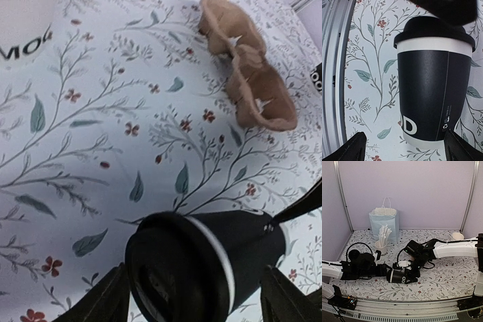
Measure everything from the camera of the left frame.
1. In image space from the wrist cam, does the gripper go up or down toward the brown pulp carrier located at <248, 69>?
Up.
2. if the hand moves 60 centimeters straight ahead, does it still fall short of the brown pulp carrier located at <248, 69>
No.
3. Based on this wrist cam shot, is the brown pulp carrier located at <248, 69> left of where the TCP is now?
No.
